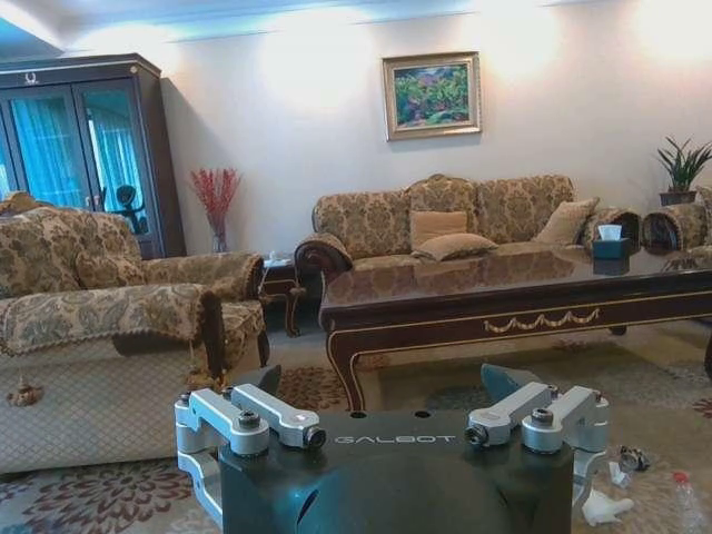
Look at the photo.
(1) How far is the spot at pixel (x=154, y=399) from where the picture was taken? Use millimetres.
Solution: approx. 1530 millimetres
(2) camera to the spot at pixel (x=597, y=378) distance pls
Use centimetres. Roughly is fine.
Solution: approx. 198 centimetres
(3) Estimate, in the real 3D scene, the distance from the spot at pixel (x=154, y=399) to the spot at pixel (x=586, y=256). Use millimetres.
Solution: approx. 2019 millimetres
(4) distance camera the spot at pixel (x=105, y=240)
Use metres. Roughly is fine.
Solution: approx. 2.06 metres
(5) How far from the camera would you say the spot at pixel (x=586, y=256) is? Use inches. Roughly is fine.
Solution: approx. 85 inches
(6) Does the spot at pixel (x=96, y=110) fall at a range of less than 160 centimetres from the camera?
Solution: no
